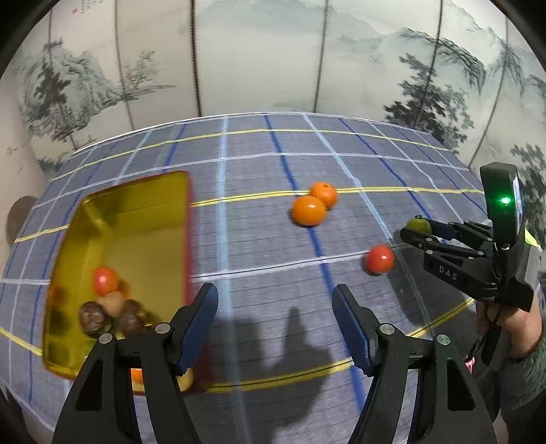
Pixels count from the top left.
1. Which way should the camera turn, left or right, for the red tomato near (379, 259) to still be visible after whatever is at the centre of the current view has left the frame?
right
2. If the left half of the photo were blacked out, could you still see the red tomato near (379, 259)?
yes
